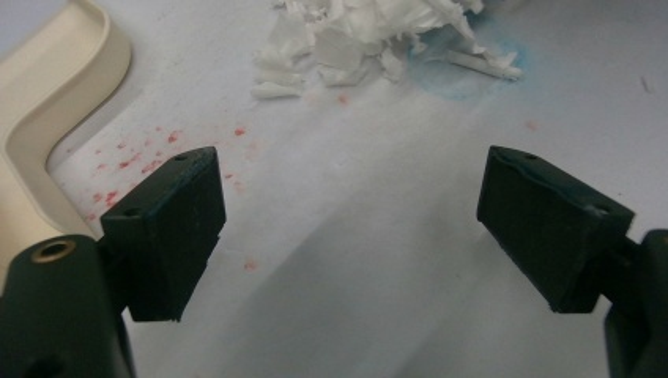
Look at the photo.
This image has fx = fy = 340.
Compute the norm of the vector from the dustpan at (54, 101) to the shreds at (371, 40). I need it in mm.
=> about 143 mm
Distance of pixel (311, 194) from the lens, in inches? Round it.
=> about 5 in
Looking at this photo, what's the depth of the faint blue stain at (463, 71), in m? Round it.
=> about 0.14 m
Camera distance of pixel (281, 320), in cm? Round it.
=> about 11 cm
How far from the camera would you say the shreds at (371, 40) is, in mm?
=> about 149 mm
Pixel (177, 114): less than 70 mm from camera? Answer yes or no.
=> no
